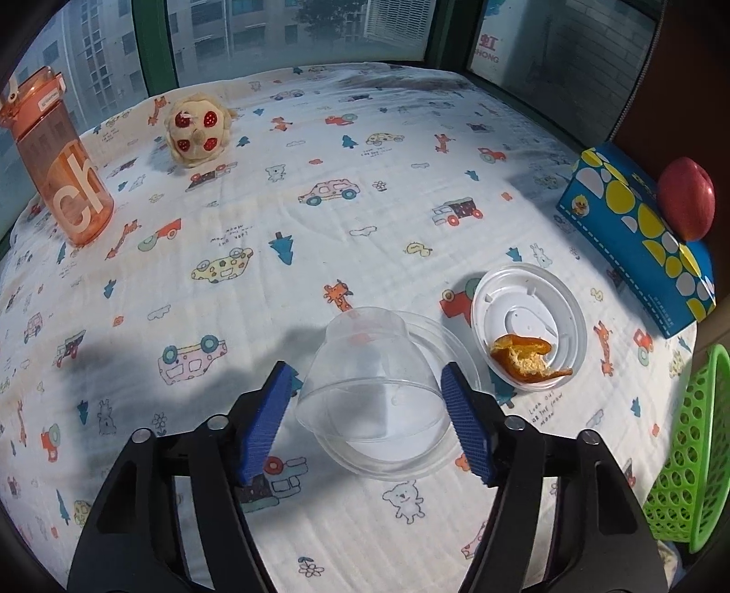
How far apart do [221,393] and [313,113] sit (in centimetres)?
35.4

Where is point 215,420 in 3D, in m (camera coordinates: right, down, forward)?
(-0.048, 0.039, 0.073)

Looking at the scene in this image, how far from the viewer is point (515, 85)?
0.612 metres

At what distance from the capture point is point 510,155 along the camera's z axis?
0.310m

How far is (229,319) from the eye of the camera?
16.7 centimetres

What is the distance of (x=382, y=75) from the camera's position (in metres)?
0.411

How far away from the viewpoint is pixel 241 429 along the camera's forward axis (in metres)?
0.071

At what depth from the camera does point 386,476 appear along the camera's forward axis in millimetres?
129

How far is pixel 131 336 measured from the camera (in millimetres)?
151

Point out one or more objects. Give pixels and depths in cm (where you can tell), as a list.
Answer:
- cloth [365, 192]: 23.8 cm
- clear dome lid [372, 370]

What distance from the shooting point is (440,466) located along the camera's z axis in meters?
0.132

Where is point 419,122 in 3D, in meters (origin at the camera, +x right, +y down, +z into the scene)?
(0.070, -0.235, 0.327)

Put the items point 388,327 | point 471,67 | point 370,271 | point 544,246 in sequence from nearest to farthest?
point 388,327 → point 370,271 → point 544,246 → point 471,67

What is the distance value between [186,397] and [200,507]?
0.403 feet

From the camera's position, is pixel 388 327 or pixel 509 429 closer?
pixel 509 429

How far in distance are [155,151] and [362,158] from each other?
0.301 metres

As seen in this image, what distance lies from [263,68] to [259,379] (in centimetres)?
52.5

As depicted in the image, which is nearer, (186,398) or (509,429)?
(509,429)
